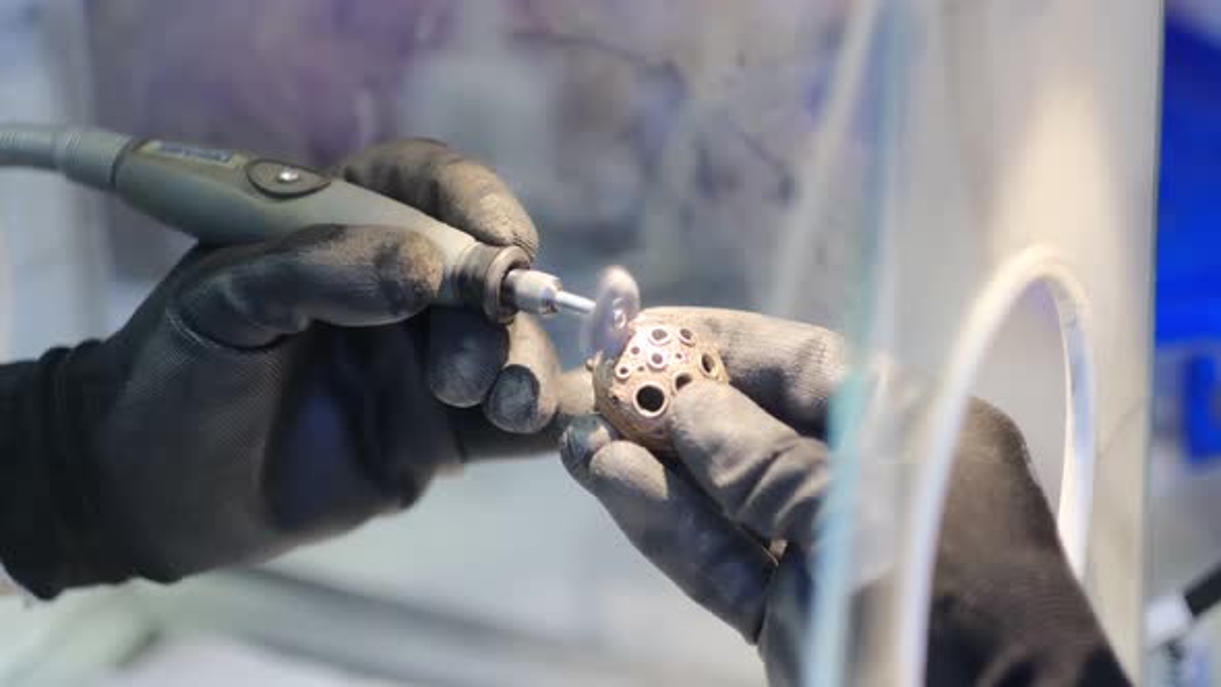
the handpiece button seen at 284,178 max extent ... 2.5 cm
the handpiece button seen at 284,178 depth from viewpoint ... 49.9 cm
the handpiece grip seen at 292,207 depth value ... 49.4 cm
the handpiece grip seen at 292,207 length estimate ... 12.6 cm
